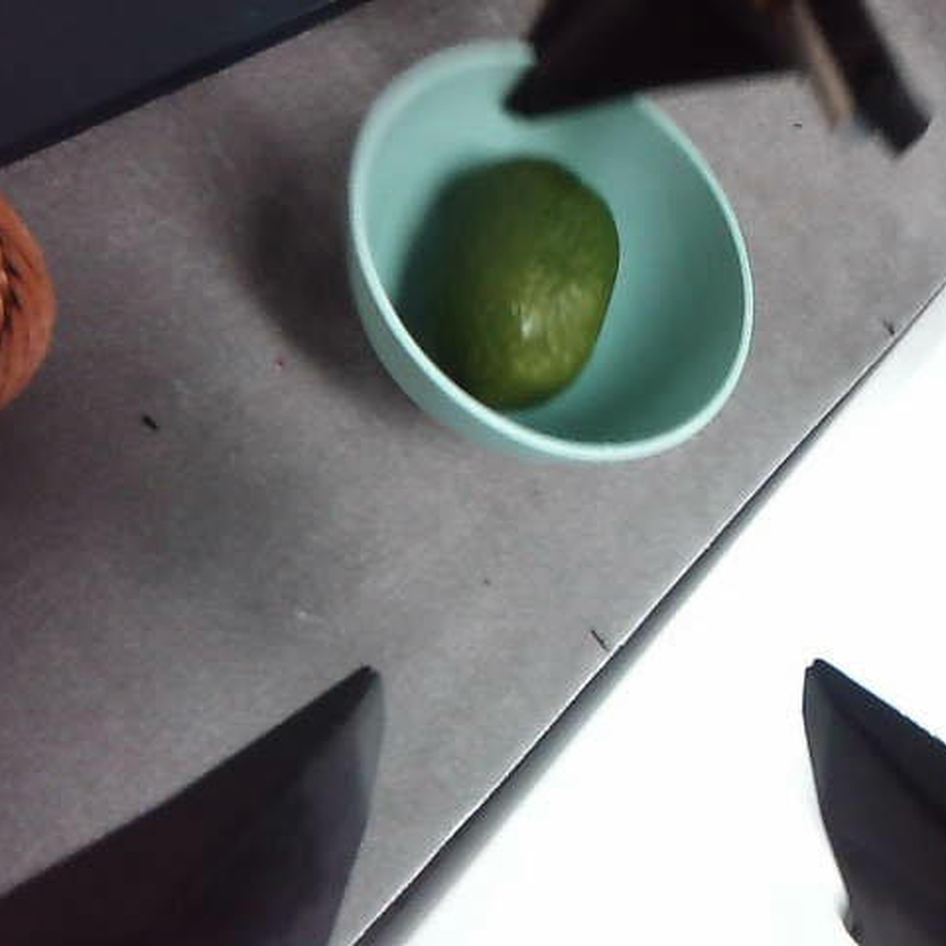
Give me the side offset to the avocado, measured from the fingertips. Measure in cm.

Left 2 cm

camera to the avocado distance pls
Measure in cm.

26 cm

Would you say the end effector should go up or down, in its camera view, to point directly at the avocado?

Up

